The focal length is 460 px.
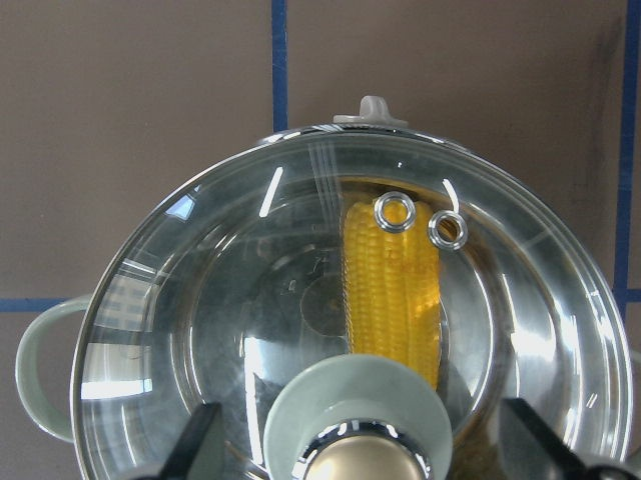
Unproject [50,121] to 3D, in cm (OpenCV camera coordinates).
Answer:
(-19.0, -8.0, 31.8)

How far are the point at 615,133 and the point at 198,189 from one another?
0.286 m

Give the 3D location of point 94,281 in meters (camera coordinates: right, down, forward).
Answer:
(-0.165, 0.032, 0.330)

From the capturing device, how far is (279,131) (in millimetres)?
319

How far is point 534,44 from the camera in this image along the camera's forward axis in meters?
0.312

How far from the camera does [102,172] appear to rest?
1.054ft

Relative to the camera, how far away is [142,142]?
319 mm

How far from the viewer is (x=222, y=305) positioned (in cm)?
26.4

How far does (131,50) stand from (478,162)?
247 mm

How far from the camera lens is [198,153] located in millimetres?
320

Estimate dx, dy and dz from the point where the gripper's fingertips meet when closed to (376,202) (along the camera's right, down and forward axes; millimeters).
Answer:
(13, -77, 68)

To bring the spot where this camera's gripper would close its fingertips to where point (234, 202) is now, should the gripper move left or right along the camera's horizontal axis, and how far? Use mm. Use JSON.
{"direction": "left", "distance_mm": 53}

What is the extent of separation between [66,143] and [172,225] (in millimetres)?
174

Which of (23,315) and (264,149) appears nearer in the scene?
(264,149)

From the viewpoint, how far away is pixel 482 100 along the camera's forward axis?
0.316 m

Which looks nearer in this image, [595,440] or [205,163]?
[595,440]

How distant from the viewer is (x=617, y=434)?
0.200m

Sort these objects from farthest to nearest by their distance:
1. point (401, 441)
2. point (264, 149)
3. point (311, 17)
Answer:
point (311, 17) > point (264, 149) > point (401, 441)

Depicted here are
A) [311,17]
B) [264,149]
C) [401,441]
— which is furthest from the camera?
[311,17]

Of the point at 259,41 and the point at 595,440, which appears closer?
the point at 595,440

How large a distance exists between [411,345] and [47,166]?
273 millimetres

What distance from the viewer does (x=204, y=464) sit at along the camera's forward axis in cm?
12.3

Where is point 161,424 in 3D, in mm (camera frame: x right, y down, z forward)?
(-81, 92, 226)

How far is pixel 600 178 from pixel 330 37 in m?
0.211

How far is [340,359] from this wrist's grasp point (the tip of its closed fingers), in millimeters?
18

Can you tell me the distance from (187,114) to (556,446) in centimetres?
28.8

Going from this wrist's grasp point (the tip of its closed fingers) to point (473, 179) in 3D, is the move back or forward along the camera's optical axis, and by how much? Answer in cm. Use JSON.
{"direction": "forward", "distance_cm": 4.0}
